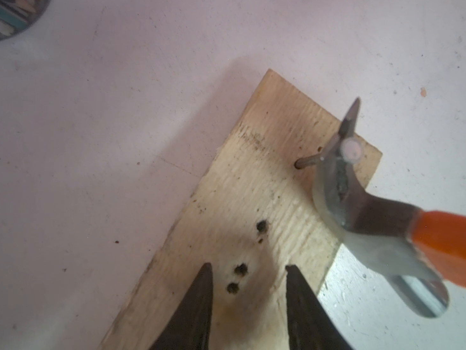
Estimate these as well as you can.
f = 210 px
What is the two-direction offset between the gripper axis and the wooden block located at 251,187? Move 0.2 cm to the right and 2.7 cm up.
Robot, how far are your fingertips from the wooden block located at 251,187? That's about 3.7 cm.
